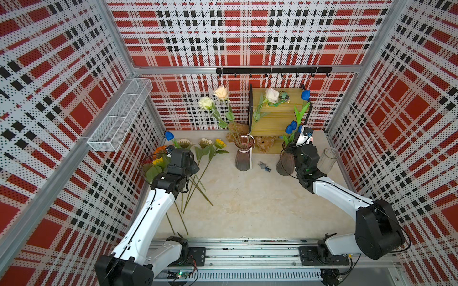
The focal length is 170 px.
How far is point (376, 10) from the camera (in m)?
0.744
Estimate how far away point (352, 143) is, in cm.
104.1
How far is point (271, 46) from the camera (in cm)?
84.7
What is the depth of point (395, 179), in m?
0.753
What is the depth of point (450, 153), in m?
0.557
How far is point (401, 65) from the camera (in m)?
0.722
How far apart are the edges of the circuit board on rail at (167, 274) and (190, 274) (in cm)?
11.3
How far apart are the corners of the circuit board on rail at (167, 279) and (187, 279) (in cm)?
9.1
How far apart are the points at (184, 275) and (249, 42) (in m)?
1.052
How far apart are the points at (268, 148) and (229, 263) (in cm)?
63.1
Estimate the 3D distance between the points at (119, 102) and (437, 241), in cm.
131.9
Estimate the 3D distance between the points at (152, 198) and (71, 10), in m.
0.709
